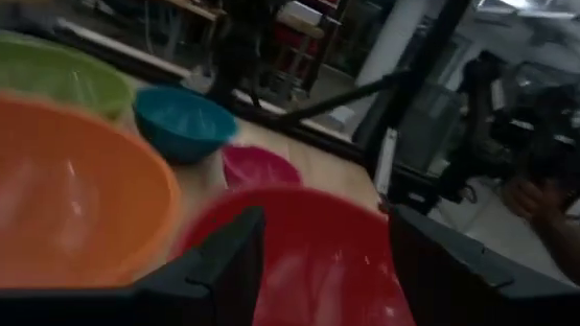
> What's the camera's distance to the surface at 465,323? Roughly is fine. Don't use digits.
Sixty-six millimetres.
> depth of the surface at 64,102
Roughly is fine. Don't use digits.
Four hundred thirty-four millimetres.
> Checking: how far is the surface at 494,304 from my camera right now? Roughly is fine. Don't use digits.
Fifty-seven millimetres.
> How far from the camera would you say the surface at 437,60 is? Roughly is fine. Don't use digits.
Six hundred eighty-three millimetres.
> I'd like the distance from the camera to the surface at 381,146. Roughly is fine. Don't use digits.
Seven hundred sixty-three millimetres.
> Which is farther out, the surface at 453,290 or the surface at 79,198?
The surface at 79,198.
